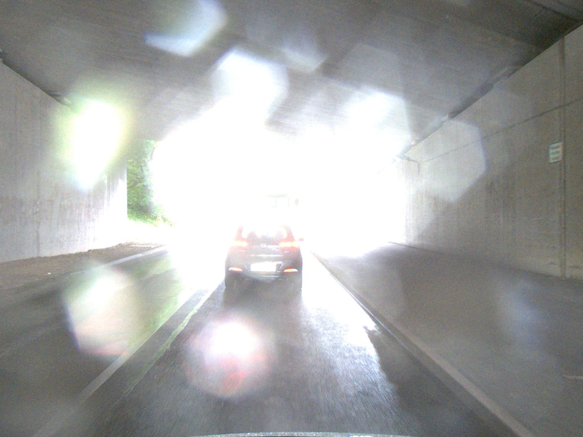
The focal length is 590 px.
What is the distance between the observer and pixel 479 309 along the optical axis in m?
9.18

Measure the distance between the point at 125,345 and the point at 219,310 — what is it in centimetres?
289

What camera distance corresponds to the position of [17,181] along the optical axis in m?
16.7

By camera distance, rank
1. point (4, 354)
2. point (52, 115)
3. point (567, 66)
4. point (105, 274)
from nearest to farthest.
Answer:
point (4, 354)
point (567, 66)
point (105, 274)
point (52, 115)

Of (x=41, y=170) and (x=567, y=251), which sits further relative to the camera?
(x=41, y=170)

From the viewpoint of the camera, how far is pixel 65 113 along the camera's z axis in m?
20.7

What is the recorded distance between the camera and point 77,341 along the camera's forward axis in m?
7.31

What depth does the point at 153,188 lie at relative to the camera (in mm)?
35615

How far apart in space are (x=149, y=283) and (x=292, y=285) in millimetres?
3637

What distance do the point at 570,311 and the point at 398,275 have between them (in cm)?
581

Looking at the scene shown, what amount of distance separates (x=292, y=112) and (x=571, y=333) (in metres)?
16.9

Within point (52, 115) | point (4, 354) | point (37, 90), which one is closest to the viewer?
point (4, 354)

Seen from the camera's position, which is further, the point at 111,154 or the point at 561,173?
the point at 111,154

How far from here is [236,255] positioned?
39.9ft

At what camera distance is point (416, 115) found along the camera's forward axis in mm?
23101

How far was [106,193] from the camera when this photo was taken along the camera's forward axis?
84.7 feet

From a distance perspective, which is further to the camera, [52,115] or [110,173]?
[110,173]

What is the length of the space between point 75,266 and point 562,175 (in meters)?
12.8

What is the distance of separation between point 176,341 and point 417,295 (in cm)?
508

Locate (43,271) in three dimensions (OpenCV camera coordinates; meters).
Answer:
(-6.37, 1.29, 15.01)

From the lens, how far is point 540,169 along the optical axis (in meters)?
14.7

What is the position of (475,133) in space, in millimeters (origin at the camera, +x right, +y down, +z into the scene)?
(6002, -2630, 19295)

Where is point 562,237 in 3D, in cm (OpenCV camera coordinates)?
(623, 43, 1371)
